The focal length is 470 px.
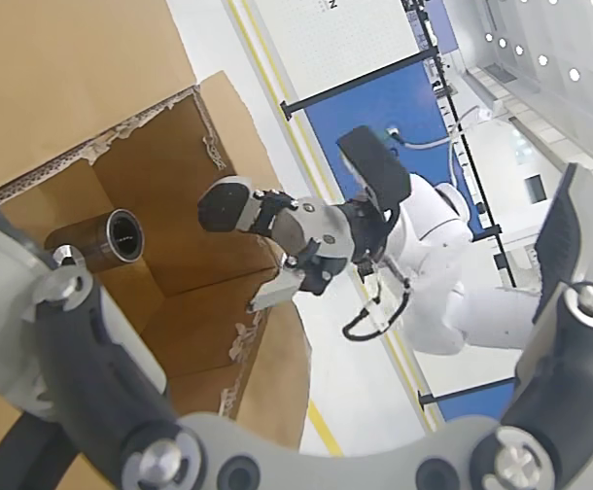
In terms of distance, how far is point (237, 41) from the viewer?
2.888 metres

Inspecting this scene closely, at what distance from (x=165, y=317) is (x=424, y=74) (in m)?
2.870

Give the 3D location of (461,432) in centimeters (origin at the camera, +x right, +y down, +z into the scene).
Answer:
(2.2, 2.4, 6.5)

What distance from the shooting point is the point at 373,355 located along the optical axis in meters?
3.545

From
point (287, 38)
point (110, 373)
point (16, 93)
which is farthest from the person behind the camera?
point (287, 38)

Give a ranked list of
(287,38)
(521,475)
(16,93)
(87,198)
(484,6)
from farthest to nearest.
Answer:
(484,6) → (287,38) → (87,198) → (16,93) → (521,475)

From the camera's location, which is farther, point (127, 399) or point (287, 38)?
point (287, 38)

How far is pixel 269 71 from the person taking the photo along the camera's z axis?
3.107 m

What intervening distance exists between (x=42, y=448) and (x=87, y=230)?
1.255 ft

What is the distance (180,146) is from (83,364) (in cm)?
44.7

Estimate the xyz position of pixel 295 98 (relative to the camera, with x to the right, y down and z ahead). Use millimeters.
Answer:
(-17, -1019, 3185)

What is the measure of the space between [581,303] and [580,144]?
309.14 inches

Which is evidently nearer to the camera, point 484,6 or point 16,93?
point 16,93

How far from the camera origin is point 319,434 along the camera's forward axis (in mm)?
2431

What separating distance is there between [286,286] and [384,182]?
114 mm

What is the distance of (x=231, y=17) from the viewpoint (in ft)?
9.501

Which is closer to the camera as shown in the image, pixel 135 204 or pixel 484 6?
pixel 135 204

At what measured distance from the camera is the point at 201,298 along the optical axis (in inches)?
22.07

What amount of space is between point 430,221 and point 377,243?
0.078m

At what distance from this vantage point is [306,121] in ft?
10.709

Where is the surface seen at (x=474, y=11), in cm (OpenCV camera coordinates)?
(282.0, -365.8, 663.1)

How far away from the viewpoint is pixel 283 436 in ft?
1.508

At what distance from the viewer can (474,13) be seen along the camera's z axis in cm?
664.3
